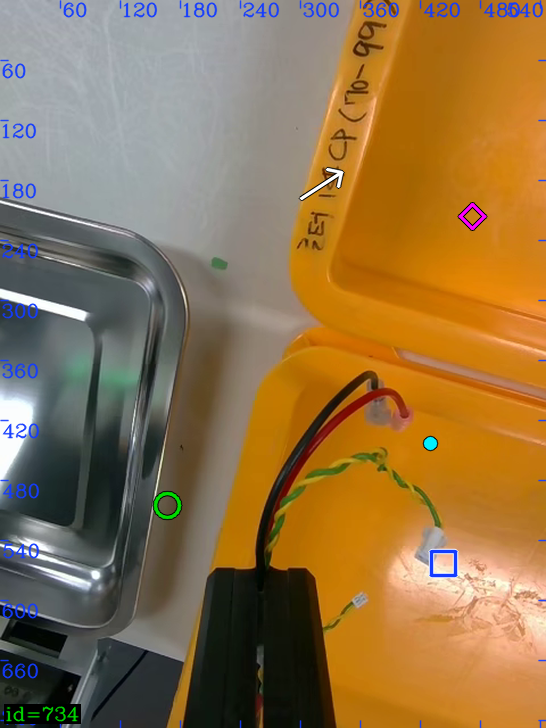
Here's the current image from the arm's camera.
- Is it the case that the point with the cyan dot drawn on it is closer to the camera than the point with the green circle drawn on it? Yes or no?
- Yes
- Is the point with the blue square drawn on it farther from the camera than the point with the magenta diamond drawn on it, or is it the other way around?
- The point with the blue square drawn on it
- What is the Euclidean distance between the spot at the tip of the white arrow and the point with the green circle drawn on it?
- 0.222 metres
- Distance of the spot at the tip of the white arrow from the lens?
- 0.150 metres
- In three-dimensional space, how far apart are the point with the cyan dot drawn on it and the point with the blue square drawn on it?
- 0.081 metres
